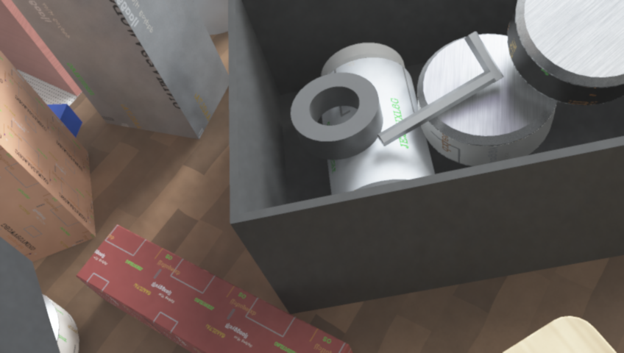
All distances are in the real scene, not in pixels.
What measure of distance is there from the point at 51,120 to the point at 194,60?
0.121 meters

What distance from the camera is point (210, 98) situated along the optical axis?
53.5cm

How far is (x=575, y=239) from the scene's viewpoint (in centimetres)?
37.1

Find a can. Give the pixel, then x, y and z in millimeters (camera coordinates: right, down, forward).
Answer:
(487, 112), at (105, -38, 382)

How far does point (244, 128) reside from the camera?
1.248 feet

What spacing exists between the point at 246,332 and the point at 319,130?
129mm

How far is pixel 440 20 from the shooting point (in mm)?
483

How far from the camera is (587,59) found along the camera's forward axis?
0.347 meters

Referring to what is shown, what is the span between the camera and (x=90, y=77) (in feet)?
1.666

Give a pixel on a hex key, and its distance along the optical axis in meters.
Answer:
(450, 97), 0.383 meters

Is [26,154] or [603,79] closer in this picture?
[603,79]

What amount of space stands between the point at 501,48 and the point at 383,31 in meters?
0.111

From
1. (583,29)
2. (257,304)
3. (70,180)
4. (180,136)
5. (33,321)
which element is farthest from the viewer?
(180,136)

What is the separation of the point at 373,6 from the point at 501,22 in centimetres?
10.3

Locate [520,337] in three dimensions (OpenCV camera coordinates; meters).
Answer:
(0.124, 0.096, 0.379)

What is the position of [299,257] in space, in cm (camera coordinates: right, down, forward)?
(-0.7, 4.6, 36.1)

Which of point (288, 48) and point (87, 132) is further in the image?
point (87, 132)

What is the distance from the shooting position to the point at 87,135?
0.565 m

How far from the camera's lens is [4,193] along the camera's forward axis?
43.3 cm
